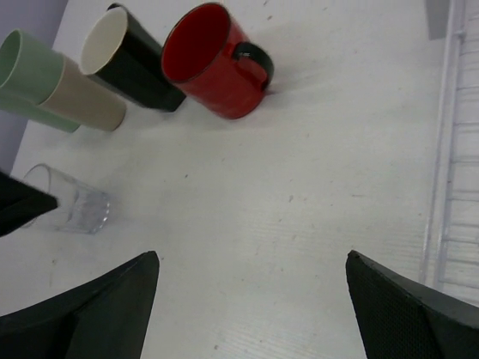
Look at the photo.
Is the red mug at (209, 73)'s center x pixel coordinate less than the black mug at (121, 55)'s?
No
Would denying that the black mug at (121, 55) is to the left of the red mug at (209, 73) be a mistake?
Yes
